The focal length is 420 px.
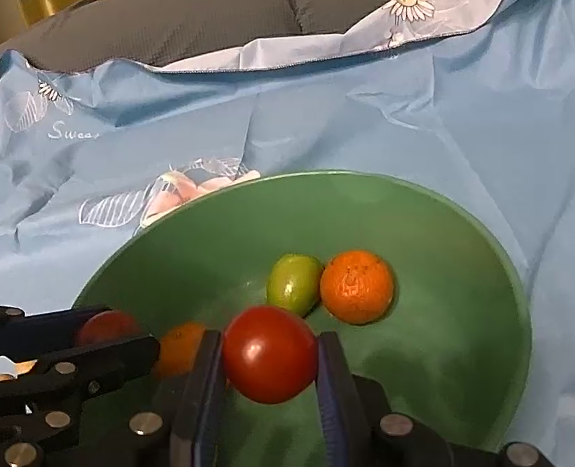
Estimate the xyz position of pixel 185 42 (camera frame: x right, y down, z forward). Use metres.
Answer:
(-0.148, -0.282, 0.563)

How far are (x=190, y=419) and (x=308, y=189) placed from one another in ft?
0.59

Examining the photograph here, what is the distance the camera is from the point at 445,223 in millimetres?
196

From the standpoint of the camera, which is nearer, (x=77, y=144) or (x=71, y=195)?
(x=71, y=195)

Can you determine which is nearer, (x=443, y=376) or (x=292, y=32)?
(x=443, y=376)

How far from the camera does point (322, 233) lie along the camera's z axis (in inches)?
9.84

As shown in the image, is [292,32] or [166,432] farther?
[292,32]

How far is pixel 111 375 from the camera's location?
0.13 meters

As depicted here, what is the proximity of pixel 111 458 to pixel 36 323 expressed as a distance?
0.10m

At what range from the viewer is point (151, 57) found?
56.3 centimetres

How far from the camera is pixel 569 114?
0.39 meters

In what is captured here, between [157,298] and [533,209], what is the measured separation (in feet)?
0.91

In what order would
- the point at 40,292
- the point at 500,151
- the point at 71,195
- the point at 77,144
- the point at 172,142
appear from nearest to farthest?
the point at 40,292
the point at 500,151
the point at 71,195
the point at 172,142
the point at 77,144

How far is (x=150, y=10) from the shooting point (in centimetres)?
56.0

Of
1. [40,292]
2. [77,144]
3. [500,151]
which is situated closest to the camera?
[40,292]

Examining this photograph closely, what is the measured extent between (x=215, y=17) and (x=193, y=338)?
51.4cm

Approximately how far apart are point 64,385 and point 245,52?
1.762 ft

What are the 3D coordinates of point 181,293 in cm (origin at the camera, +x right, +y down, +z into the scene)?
(-6.4, 3.6, 24.7)

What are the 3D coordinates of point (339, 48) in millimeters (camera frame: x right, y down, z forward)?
(69, -244, 515)

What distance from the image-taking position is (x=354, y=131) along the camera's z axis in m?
0.40

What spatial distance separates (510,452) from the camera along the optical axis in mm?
66

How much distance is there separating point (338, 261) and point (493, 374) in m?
0.11

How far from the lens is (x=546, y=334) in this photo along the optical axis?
0.645 ft
